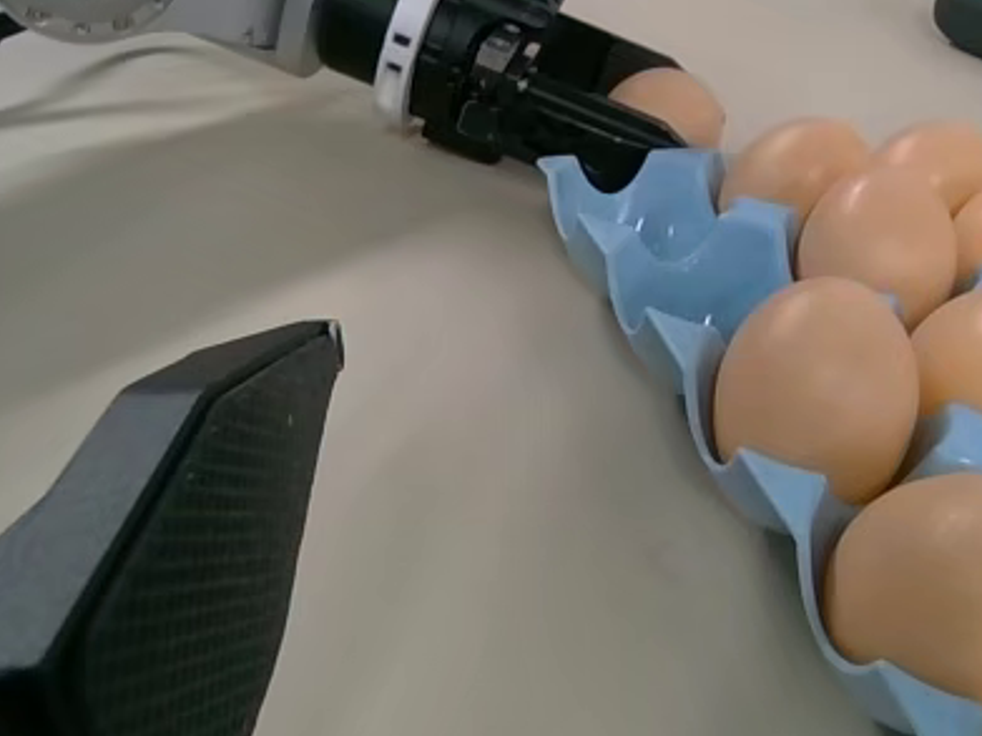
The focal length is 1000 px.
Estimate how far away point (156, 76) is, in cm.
36.8
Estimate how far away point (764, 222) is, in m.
0.267
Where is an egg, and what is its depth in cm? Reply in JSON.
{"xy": [817, 388], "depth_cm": 20.0}
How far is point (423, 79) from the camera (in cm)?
32.3
